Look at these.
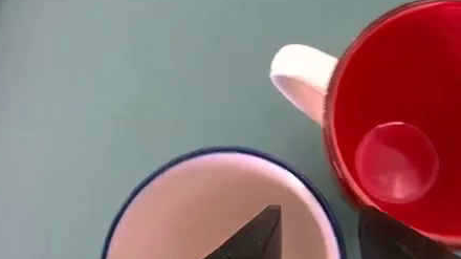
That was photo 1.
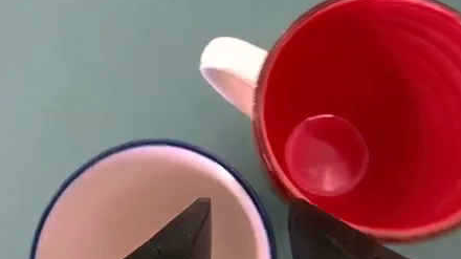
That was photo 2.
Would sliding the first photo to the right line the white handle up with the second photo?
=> No.
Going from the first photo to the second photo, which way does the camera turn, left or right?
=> Right.
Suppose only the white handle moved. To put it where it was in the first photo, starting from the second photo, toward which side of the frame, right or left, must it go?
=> Right.
